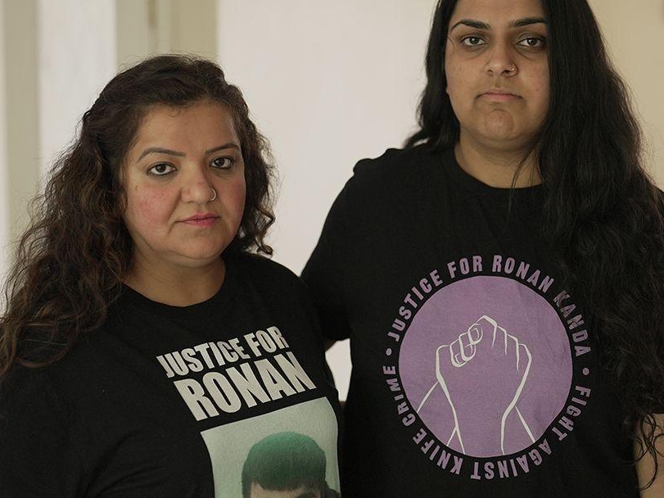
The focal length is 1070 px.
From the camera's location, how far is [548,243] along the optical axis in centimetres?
155

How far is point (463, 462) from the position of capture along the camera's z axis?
154 cm

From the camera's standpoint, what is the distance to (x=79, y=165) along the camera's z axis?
1467 millimetres

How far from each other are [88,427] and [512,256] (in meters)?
0.64

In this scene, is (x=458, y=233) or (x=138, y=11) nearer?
(x=458, y=233)

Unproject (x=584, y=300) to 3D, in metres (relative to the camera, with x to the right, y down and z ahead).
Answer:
(0.36, 0.07, 1.53)

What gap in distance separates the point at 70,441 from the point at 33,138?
2.23 metres

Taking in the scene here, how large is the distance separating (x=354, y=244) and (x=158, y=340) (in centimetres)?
38

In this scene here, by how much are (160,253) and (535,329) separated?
21.5 inches

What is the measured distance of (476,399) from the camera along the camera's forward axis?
60.7 inches

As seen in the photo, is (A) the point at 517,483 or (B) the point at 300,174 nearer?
(A) the point at 517,483

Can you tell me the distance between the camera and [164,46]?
10.6 ft

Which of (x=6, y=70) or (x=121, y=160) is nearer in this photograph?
(x=121, y=160)

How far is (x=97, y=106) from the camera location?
147 centimetres

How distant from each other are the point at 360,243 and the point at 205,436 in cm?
44

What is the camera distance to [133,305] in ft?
4.77

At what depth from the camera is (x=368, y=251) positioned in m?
1.65

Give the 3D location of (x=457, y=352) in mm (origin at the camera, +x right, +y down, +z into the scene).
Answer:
(183, 151, 1555)

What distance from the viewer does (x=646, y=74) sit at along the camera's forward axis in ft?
21.0

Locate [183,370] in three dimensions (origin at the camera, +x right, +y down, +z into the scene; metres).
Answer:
(-0.20, 0.16, 1.41)

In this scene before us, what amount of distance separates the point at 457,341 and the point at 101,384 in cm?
52
